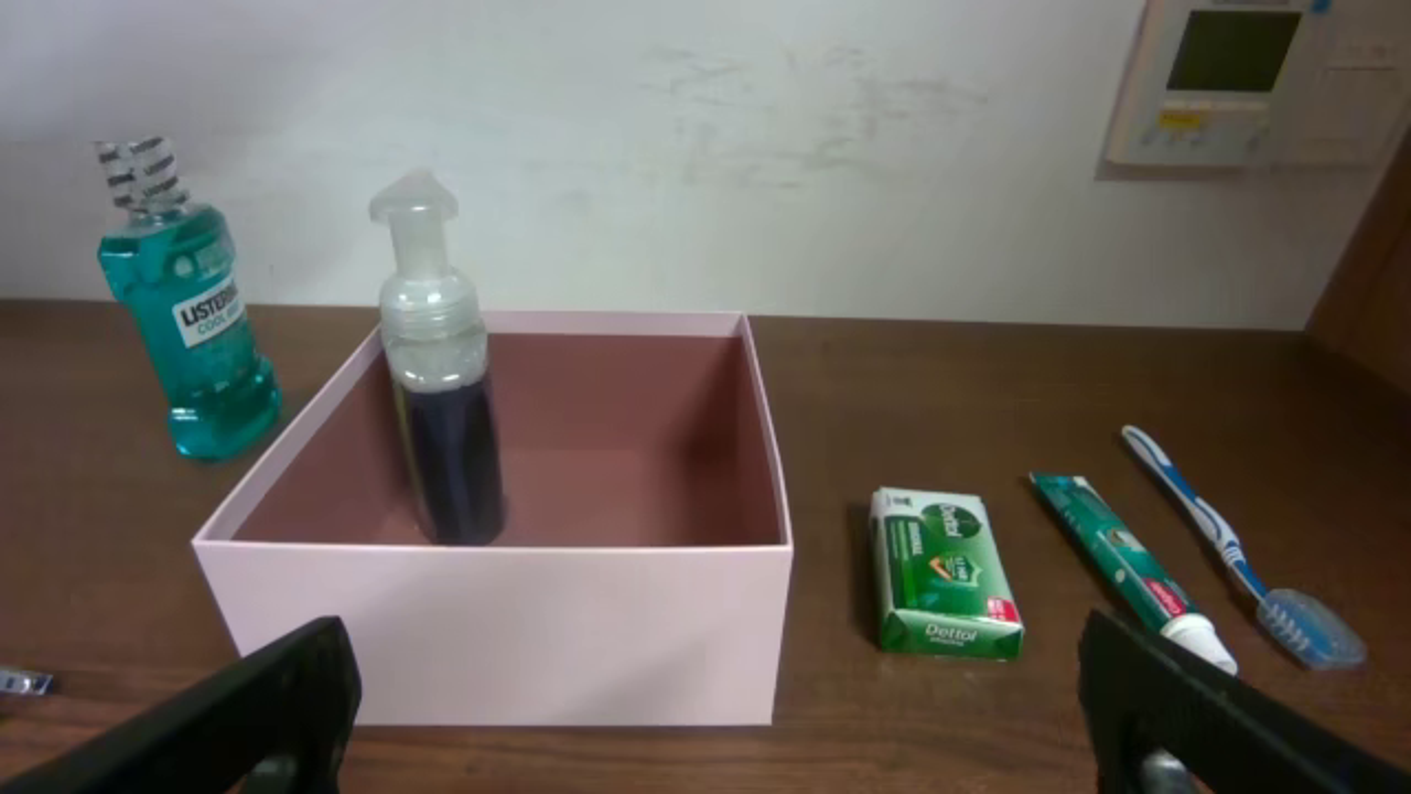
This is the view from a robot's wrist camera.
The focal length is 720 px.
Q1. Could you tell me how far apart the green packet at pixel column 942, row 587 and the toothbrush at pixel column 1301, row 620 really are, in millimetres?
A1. 163 millimeters.

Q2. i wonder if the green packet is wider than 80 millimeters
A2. Nope.

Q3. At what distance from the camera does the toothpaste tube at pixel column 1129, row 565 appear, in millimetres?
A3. 335 millimeters.

